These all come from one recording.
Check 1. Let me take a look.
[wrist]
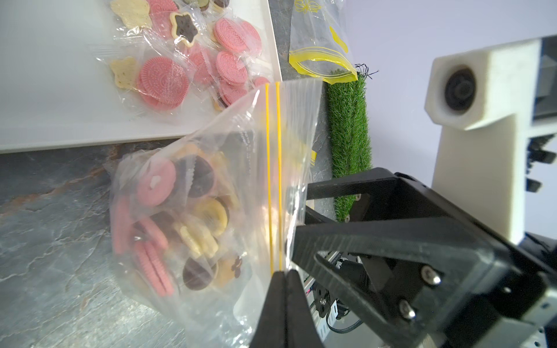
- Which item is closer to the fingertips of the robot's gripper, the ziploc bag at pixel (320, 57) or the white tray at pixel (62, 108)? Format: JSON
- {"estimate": "white tray"}
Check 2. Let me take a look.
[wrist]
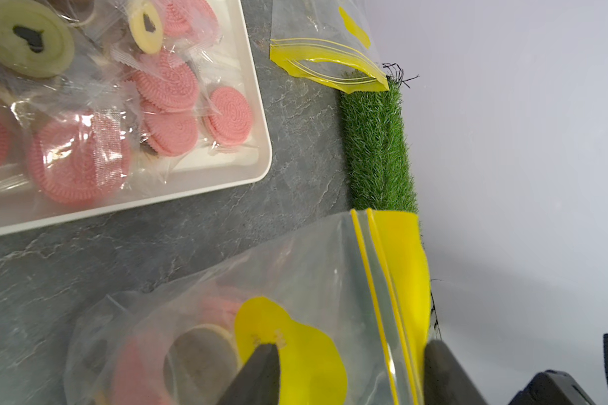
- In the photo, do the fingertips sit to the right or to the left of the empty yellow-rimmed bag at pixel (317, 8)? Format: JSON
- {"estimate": "right"}
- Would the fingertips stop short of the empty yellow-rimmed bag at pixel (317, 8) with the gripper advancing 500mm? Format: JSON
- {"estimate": false}
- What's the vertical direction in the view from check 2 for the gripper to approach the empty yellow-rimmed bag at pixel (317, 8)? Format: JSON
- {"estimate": "up"}
